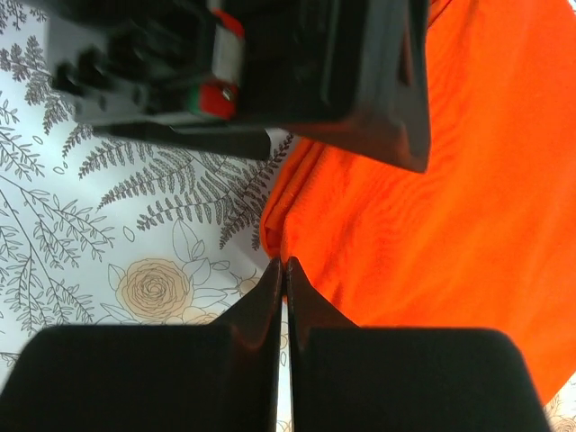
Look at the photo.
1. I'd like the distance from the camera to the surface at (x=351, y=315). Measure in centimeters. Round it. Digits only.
20
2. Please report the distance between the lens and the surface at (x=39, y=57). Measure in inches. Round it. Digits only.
6
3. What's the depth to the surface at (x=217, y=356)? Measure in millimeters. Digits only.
33
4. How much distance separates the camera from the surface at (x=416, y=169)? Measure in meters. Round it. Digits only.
0.12
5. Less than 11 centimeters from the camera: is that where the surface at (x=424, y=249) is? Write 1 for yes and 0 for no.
0
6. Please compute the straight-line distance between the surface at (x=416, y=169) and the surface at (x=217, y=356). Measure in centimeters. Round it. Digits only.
11
